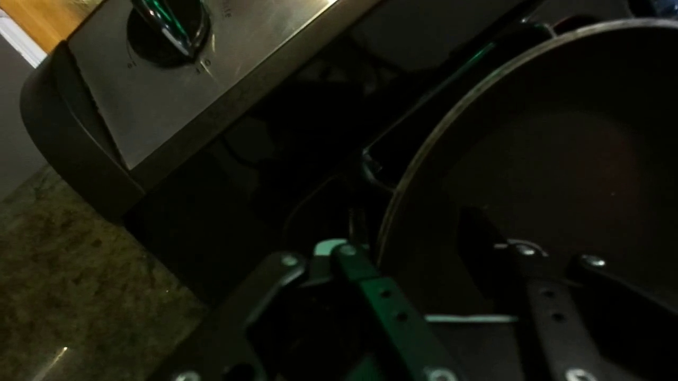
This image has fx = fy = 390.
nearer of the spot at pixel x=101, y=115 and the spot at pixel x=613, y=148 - The spot at pixel x=613, y=148.
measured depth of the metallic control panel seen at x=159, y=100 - 21.0 cm.
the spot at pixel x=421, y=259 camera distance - 17.6 cm.
